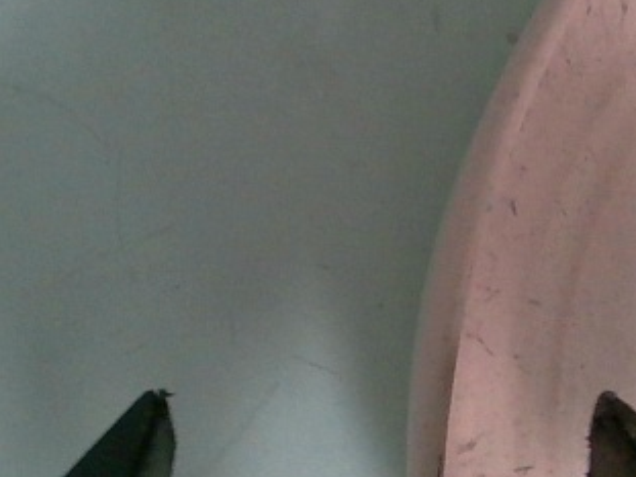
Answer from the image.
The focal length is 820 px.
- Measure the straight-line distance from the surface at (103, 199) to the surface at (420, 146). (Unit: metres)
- 0.054 m or so.
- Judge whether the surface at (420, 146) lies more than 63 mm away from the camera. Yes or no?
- Yes.
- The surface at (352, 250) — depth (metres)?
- I'd say 0.139 m.
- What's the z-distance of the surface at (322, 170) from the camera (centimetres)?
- It's 13.8 cm away.
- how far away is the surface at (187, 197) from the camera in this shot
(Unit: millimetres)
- It's roughly 132 mm from the lens.
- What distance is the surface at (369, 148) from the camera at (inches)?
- Around 5.5 in.
